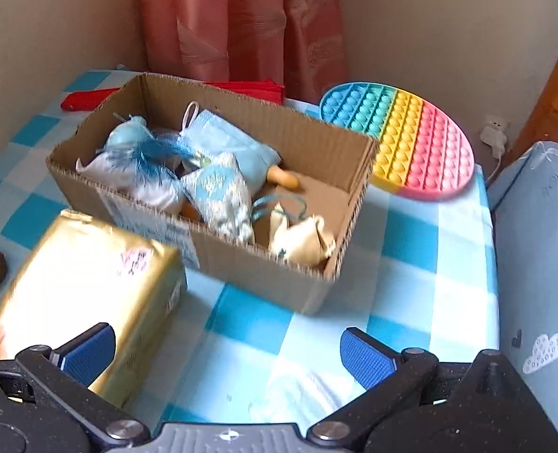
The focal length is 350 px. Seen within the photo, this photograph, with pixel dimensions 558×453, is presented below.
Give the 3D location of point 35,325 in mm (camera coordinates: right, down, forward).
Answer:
(-134, 54, 155)

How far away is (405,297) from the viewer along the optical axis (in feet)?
0.879

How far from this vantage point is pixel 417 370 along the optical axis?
8.0cm

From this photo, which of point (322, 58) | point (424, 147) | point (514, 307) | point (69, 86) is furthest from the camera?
point (322, 58)

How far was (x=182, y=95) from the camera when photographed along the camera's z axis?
0.979 ft

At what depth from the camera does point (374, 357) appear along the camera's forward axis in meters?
0.106

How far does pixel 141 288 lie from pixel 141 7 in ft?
1.774

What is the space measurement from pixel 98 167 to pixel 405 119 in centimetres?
34.5

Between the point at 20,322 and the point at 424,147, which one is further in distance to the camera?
the point at 424,147

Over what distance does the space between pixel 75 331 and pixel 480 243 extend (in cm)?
35.2

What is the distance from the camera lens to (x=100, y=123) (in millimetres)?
264

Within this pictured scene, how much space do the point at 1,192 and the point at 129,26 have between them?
14.76 inches

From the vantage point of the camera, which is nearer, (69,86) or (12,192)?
(12,192)

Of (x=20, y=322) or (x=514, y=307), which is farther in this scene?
(x=514, y=307)

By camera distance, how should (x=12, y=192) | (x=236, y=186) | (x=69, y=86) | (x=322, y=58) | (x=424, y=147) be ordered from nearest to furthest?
1. (x=236, y=186)
2. (x=12, y=192)
3. (x=424, y=147)
4. (x=69, y=86)
5. (x=322, y=58)

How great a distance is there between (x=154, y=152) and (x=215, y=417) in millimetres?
204

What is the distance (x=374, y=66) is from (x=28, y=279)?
41.63 inches

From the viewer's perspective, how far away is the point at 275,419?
0.200 m

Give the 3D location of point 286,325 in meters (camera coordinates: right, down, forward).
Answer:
(0.006, 0.070, 0.242)

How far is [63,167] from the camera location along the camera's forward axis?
235mm

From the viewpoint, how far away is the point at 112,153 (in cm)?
24.1

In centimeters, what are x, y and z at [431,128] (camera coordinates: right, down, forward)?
(19.0, -12.0, 39.3)

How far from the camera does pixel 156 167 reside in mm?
260
